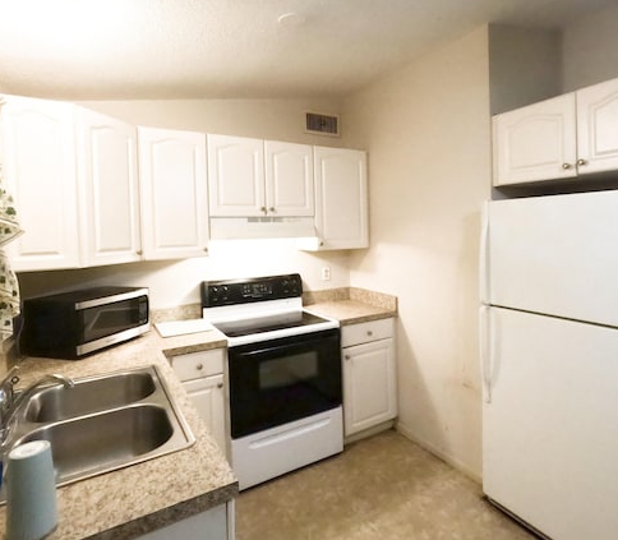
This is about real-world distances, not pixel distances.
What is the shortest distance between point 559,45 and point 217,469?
262cm

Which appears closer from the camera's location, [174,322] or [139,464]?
[139,464]

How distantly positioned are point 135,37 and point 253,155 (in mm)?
914

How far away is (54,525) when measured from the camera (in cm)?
89

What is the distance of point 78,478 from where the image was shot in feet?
3.48

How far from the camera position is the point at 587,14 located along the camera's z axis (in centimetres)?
185

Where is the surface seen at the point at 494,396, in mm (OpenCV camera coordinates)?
(920, 614, 1919)

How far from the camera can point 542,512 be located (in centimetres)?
177

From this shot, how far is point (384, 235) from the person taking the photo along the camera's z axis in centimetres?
280

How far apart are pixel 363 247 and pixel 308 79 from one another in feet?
4.07

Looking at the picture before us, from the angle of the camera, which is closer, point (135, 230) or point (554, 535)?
point (554, 535)

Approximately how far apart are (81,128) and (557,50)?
8.50ft

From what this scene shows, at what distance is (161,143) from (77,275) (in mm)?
922

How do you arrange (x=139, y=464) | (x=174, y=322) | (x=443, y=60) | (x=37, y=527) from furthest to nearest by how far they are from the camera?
(x=174, y=322)
(x=443, y=60)
(x=139, y=464)
(x=37, y=527)

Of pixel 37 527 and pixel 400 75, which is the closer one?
pixel 37 527

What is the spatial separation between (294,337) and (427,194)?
120 cm

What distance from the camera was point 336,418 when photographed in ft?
8.52

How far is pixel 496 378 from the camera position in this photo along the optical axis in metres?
1.90

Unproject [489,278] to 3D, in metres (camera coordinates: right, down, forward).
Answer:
(0.89, 0.04, 1.87)

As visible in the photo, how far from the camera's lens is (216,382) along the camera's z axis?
2237mm

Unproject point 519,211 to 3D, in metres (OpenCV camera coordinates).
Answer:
(0.96, -0.27, 1.69)

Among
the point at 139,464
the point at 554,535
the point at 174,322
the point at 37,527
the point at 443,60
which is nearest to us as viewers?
the point at 37,527

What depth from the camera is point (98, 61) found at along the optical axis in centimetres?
194
